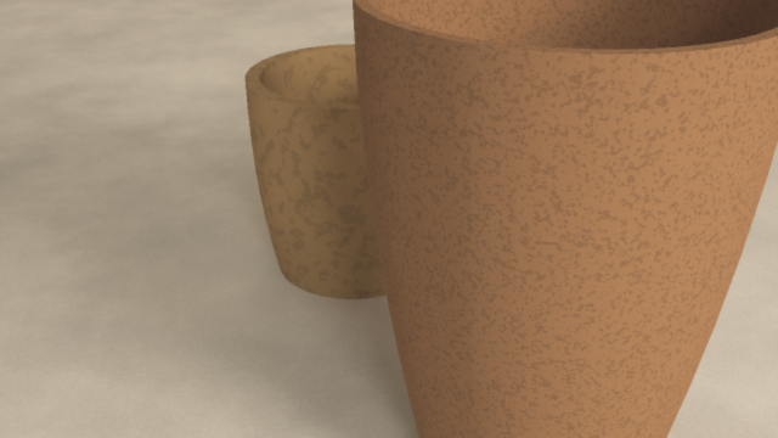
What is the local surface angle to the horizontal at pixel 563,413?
80 degrees
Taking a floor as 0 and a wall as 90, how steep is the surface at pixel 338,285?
78 degrees
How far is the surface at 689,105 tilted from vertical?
2 degrees
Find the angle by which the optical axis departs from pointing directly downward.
63 degrees
